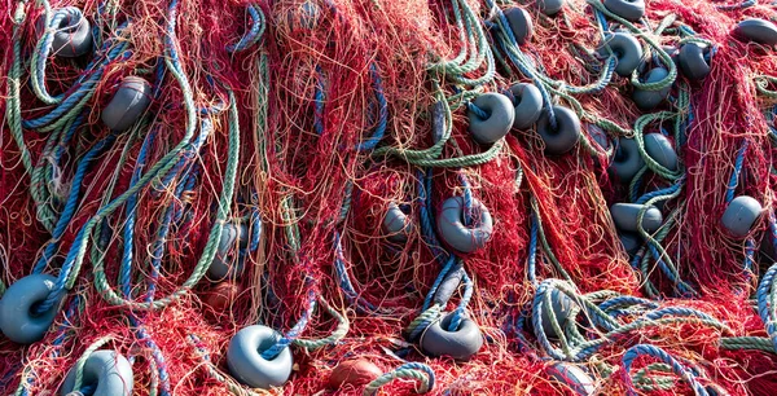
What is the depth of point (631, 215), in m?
3.16
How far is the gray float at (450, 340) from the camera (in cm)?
249.8
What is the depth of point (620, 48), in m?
3.61
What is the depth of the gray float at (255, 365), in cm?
234.2
